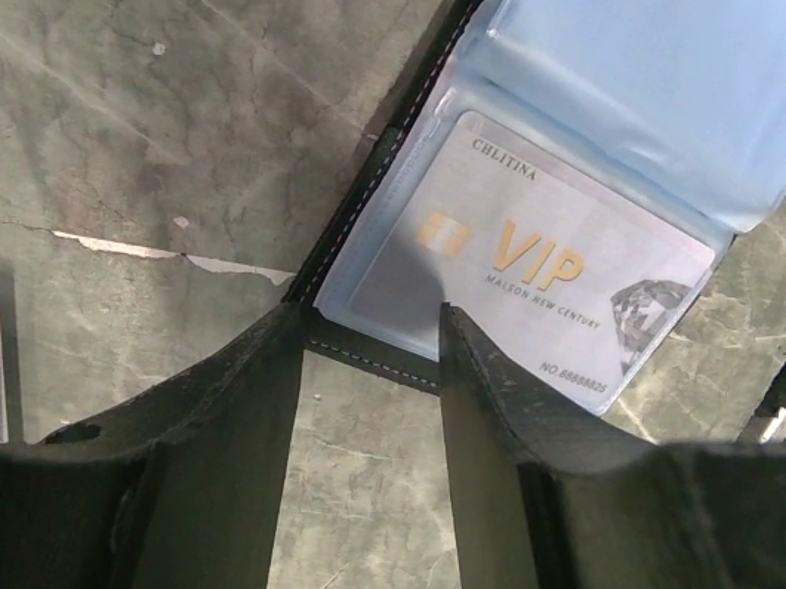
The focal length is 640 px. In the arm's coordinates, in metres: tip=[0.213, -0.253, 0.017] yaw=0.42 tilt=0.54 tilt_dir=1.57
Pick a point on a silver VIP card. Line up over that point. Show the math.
Silver VIP card: pixel (573, 274)
Spot straight below the gripper: (366, 309)
Offset right in the image ≈ 0.052 m
Offset up in the image ≈ 0.005 m
Image right, in the arm's axes = (cos(yaw), sin(yaw)) = (cos(0.42), sin(0.42)) = (0.913, 0.408)
Image up, in the arm's axes = (-sin(yaw), cos(yaw)) = (-0.408, 0.913)
Move = offset right × image right + offset up × image up = 0.052 × (0.913, 0.408) + 0.005 × (-0.408, 0.913) = (0.045, 0.026) m
Goal = tip + move = (0.213, -0.253) + (0.045, 0.026) = (0.258, -0.227) m
Distance to move = √(0.045² + 0.026²) = 0.052 m
Lined up before the move (within 0.02 m)? 0.052 ≥ 0.02, so no
